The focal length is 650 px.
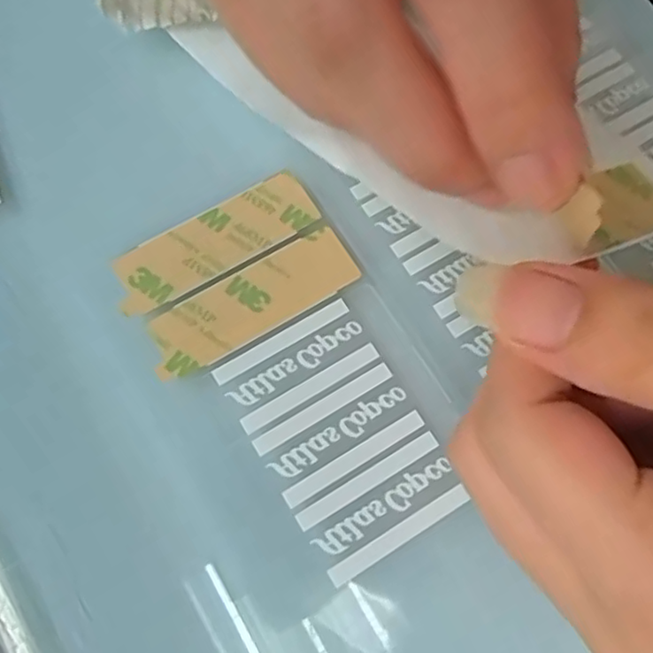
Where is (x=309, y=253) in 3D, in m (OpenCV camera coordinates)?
(-0.005, -0.021, 0.190)

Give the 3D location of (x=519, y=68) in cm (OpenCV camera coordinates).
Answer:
(2.9, -3.9, 10.0)

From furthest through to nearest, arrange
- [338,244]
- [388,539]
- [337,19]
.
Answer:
[338,244], [388,539], [337,19]

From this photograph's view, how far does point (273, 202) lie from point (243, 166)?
0.110 feet

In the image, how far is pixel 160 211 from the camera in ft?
0.70

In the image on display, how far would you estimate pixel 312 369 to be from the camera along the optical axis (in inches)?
7.05

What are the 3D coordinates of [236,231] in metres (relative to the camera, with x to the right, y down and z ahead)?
(-0.026, -0.028, 0.192)

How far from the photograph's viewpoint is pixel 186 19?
0.21 meters

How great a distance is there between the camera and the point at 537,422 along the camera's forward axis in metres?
0.12

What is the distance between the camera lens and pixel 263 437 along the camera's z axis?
0.17 m

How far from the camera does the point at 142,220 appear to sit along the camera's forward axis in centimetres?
21.2

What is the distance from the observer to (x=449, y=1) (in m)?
0.10

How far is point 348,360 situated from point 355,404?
1.2 centimetres

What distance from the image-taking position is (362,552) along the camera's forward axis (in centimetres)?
16.3

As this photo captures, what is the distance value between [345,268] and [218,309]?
0.04 meters

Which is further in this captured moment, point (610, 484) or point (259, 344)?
point (259, 344)

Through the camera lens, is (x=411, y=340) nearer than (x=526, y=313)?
No

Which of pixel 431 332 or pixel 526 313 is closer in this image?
pixel 526 313

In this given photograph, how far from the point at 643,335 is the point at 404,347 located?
3.29 inches

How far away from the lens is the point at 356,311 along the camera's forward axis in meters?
0.18

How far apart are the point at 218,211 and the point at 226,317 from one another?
0.03m

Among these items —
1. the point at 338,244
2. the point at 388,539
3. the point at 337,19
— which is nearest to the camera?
the point at 337,19

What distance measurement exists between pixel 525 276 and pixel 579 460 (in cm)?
3.3
